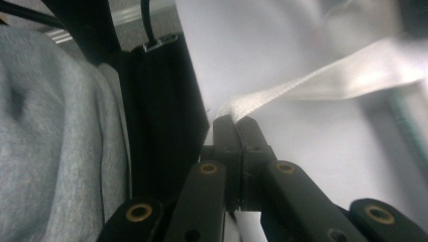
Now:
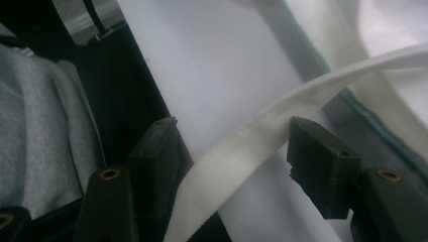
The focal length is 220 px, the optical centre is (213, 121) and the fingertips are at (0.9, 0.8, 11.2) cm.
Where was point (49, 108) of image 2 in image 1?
[89, 129]
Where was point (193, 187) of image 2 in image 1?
out of view
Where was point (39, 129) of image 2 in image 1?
[75, 155]
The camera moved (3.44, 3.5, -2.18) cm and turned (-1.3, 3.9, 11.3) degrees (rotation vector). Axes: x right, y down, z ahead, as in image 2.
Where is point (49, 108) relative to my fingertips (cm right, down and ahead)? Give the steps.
Same point in image 1: (89, 129)
Lens distortion: small
With the camera's turn undone = (89, 129) rotated by (1.3, -3.9, -11.3) degrees = (73, 151)
Disparity in y = 151 − 108 = 43 px
Pixels from centre = 151 − 121 = 30 px
Depth = (focal length × move down − pixels from centre × move ahead) / disparity = (220 × 3.5 − 30 × (-2.18)) / 43 = (770 − (-65.4)) / 43 = 835.4 / 43 = 19.4 cm
Right of the camera = (x − centre x) × depth / focal length = (49 − 213) × 19.4 / 220 = -14.5 cm
Down from the camera = (y − centre y) × depth / focal length = (108 − 121) × 19.4 / 220 = -1.1 cm
Offset = (right, down, depth) − fingertips = (-14.5, -1.1, 19.4) − (0.9, 0.8, 11.2) = (-15.4, -1.9, 8.2) cm
Between the fingers? no
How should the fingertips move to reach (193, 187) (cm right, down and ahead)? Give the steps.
Same point in image 1: out of view, so can't triangulate
Depth by eye ≈ 10.3 cm
Right of the camera = (x − centre x) × depth / focal length = (193 − 213) × 10.3 / 220 = -0.9 cm
Down from the camera = (y − centre y) × depth / focal length = (187 − 121) × 10.3 / 220 = 3.1 cm
Offset = (right, down, depth) − fingertips = (-0.9, 3.1, 10.3) − (0.9, 0.8, 11.2) = (-1.8, 2.3, -0.9) cm
Between the fingers? no
